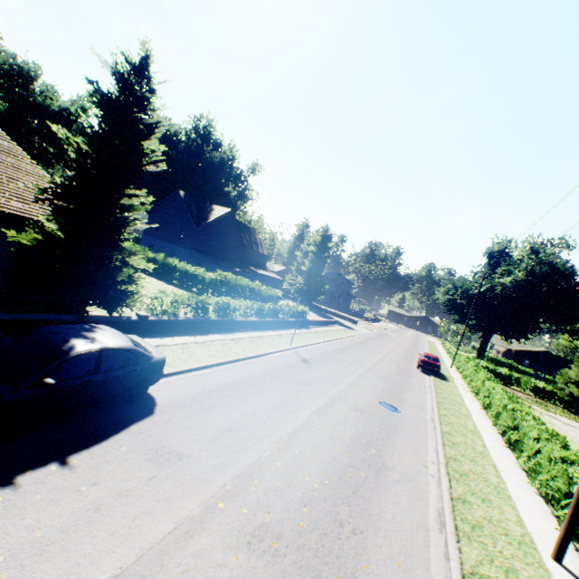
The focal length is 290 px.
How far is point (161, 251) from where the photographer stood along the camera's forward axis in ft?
138

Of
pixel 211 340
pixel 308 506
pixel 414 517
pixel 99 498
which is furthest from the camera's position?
pixel 211 340

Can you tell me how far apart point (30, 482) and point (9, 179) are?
12.1 metres

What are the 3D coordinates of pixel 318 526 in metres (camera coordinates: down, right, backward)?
(4.67, 0.58, -5.72)

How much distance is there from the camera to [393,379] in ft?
65.6

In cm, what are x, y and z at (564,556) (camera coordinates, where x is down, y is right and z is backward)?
(655, 675, -710)

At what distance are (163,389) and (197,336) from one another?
19.5 feet

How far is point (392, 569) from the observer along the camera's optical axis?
531 centimetres

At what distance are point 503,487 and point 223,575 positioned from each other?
32.5 ft

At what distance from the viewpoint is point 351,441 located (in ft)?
31.0

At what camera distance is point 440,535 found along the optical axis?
6594 millimetres

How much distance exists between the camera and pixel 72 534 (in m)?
4.16

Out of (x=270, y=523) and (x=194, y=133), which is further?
(x=194, y=133)

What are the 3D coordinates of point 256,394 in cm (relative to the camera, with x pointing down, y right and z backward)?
(385, -121, -1059)

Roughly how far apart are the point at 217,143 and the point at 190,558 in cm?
6043

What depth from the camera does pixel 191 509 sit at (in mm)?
5156

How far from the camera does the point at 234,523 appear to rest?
517cm

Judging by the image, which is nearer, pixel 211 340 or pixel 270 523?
pixel 270 523

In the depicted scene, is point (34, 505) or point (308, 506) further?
point (308, 506)

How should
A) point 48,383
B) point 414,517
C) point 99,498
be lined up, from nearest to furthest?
point 99,498
point 48,383
point 414,517

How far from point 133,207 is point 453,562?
14749 millimetres

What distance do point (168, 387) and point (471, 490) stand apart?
974 centimetres

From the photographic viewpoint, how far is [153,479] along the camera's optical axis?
5512 millimetres
